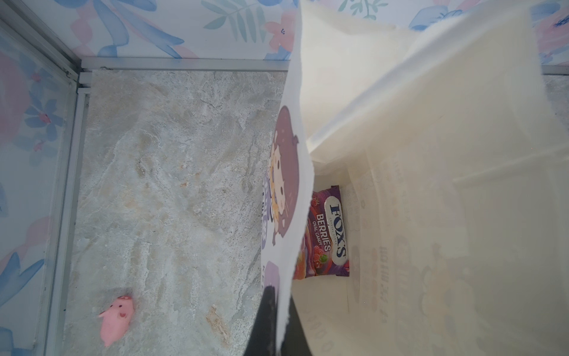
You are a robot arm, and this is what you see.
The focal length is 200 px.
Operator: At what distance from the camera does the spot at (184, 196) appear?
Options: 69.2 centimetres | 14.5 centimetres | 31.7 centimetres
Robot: 31.7 centimetres
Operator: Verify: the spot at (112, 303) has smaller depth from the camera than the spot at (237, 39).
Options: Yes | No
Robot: Yes
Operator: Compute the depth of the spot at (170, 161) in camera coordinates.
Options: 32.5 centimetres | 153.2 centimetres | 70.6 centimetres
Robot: 32.5 centimetres
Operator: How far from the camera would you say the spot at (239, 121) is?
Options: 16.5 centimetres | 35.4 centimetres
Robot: 35.4 centimetres
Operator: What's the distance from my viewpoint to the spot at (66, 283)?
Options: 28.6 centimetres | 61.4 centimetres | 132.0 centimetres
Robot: 28.6 centimetres
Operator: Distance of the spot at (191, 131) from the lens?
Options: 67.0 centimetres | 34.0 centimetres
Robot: 34.0 centimetres
